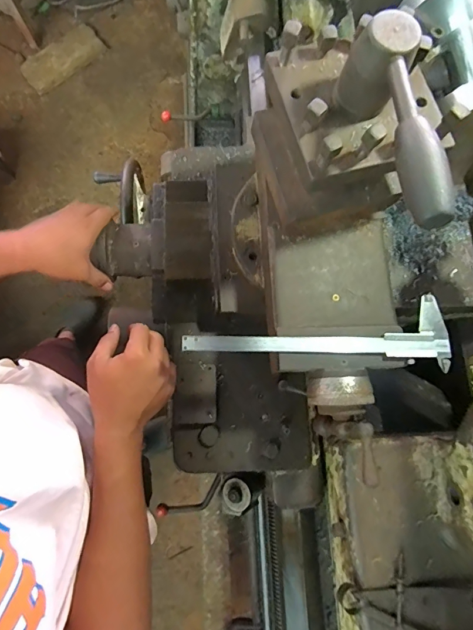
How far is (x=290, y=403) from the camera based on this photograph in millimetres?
527

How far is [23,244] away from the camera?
16.60 inches

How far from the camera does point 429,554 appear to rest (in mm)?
473

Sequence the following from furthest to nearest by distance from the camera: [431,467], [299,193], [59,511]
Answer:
[431,467] > [299,193] > [59,511]

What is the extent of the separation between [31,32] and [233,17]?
153.2cm

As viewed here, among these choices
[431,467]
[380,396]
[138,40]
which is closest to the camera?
[431,467]

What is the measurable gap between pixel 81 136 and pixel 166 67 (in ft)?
1.690

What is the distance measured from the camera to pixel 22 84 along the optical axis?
1573 millimetres

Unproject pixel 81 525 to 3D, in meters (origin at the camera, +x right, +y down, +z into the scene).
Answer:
(-0.156, 0.209, 0.380)

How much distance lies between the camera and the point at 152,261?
53.4cm

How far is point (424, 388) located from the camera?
0.694m

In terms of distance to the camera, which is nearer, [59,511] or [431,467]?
[59,511]

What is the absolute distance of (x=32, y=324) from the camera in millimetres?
1272

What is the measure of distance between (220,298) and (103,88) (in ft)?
5.330

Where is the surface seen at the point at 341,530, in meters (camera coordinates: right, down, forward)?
(0.125, 0.260, 0.488)

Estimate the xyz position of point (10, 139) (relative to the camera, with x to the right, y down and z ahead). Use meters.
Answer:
(-0.958, -0.747, 1.512)

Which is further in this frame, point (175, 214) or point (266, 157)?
point (175, 214)

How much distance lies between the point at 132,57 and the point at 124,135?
16.38 inches

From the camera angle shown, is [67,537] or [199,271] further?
[199,271]

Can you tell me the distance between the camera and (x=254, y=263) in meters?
0.491

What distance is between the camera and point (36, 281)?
1.276 m

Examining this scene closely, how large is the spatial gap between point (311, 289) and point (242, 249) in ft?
0.375

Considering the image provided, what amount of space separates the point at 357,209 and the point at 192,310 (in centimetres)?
25.1
